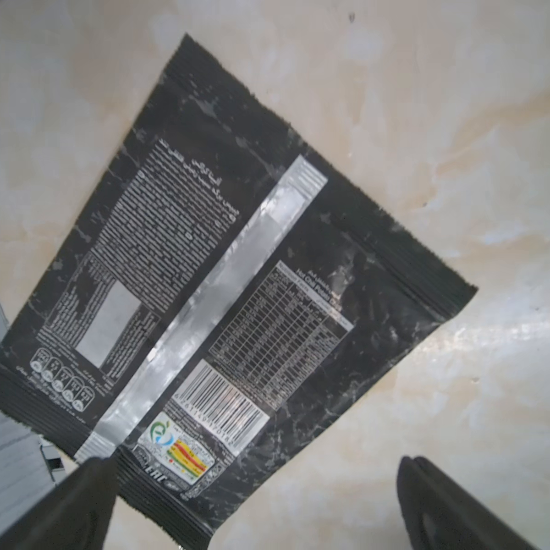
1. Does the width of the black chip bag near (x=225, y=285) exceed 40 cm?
nope
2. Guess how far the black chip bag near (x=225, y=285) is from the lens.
Roughly 14.6 cm from the viewpoint.
